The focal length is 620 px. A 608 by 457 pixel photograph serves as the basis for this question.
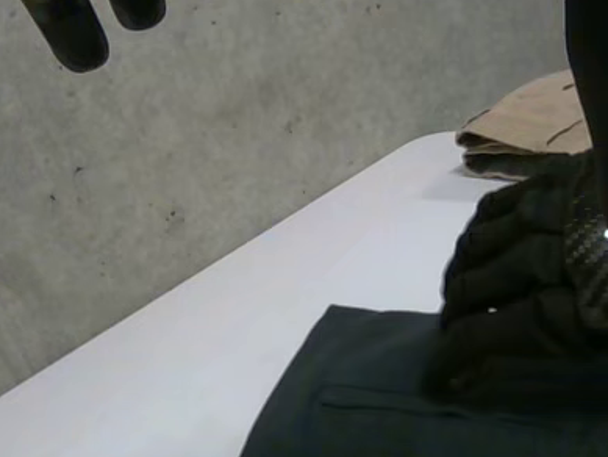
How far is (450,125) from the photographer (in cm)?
102.3

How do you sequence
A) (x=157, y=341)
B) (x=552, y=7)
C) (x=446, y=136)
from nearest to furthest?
(x=157, y=341) → (x=446, y=136) → (x=552, y=7)

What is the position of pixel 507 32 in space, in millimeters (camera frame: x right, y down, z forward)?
(375, -363, 1108)

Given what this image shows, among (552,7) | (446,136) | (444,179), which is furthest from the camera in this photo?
(552,7)

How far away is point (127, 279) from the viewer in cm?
68.7

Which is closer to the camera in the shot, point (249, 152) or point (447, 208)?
point (447, 208)

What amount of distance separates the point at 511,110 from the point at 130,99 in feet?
1.37

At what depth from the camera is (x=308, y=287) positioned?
0.58 metres

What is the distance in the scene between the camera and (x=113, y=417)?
0.49 meters

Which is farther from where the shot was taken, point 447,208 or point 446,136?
point 446,136

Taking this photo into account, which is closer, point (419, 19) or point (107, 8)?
point (107, 8)

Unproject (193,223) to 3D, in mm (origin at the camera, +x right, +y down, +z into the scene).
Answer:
(-131, -7, 732)

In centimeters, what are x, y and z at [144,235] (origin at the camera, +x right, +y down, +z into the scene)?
(-17.8, 0.7, 69.5)

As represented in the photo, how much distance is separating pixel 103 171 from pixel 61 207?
5.8cm

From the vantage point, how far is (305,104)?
32.64 inches

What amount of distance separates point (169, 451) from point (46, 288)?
290mm

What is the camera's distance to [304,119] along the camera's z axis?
829mm

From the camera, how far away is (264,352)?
1.619 ft

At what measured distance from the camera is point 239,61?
759 mm

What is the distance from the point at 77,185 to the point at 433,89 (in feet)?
1.95

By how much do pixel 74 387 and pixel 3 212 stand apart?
0.607 ft

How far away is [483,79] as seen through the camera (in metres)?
1.07

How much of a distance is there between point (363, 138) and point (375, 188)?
129 millimetres
